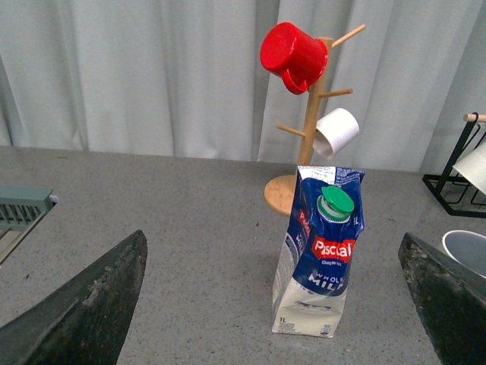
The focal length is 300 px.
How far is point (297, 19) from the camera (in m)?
0.548
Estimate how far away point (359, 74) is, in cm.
59.0
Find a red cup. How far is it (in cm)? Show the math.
Position in the image: (294, 56)
Edge pixels: (269, 32), (318, 77)
Apparent size = √((318 − 269)² + (77 − 32)²) = 67 px
True size ≈ 9.2 cm
Distance = focal length × true size / apparent size = 300 × 9.2 / 67 = 41.2 cm
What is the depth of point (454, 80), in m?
0.618
